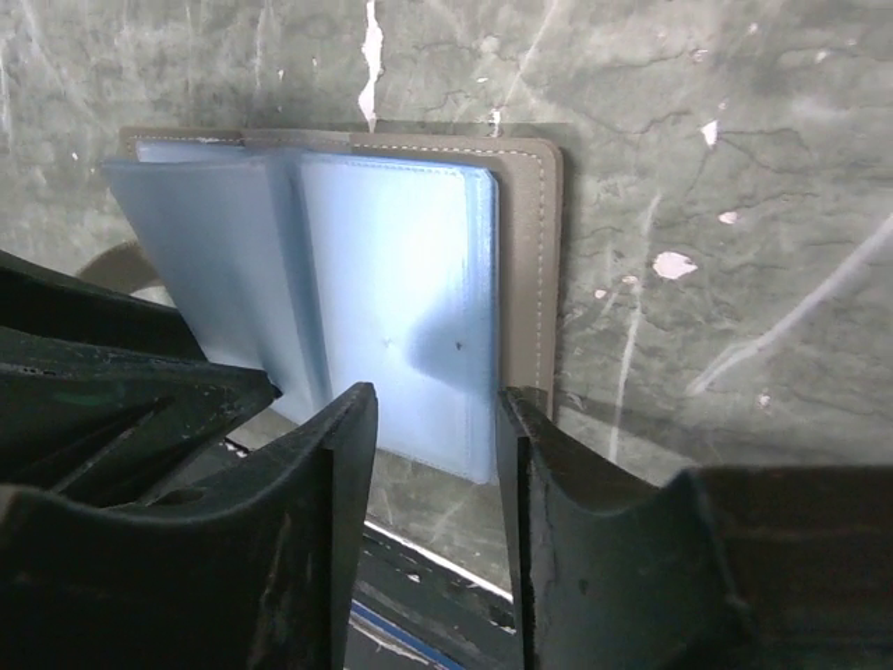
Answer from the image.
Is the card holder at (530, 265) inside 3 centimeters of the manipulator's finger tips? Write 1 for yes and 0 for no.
0
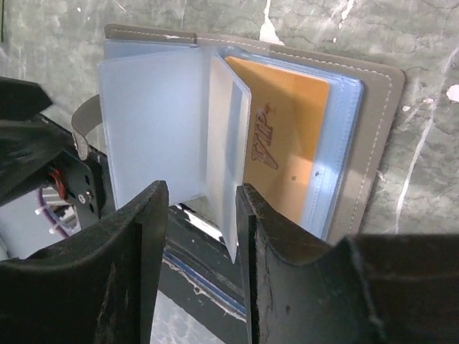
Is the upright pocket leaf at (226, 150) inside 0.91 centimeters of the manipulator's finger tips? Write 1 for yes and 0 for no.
0
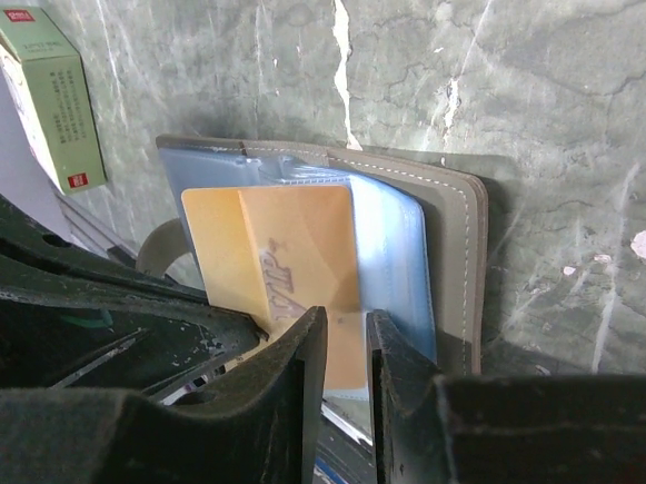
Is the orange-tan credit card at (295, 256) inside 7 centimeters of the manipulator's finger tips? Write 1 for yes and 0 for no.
1
